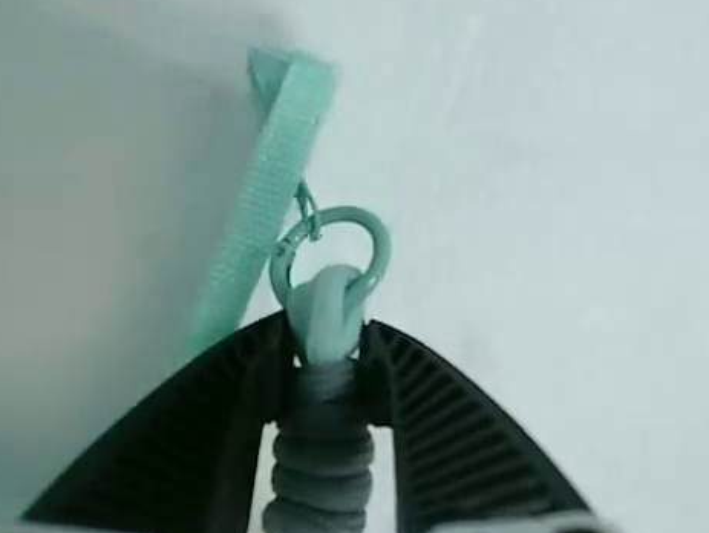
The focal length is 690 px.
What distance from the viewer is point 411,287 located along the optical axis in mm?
185

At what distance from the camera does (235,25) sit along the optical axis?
168 millimetres

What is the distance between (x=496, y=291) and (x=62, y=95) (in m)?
0.12

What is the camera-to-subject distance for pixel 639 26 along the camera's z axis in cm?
18.0

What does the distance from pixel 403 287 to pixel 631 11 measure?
0.09 meters

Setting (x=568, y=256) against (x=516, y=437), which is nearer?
(x=516, y=437)

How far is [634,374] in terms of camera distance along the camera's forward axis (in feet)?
0.65

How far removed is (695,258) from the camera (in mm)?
194

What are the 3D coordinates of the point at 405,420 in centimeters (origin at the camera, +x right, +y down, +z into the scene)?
(0.8, 2.3, 10.7)

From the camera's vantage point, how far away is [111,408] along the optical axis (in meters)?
0.18

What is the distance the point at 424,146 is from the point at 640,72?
0.201 feet

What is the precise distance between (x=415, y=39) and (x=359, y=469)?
10.6 cm

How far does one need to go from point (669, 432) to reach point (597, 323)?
0.04 m

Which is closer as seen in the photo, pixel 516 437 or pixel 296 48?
pixel 516 437

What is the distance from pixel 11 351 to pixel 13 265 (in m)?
0.02

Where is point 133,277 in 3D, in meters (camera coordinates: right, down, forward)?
(-0.056, 0.003, 0.176)

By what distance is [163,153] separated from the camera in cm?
17.1

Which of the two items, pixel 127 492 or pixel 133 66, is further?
pixel 133 66

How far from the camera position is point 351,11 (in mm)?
171

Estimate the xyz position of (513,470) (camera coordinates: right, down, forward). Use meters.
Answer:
(0.021, 0.027, 0.094)

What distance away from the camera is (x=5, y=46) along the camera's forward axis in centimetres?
16.2
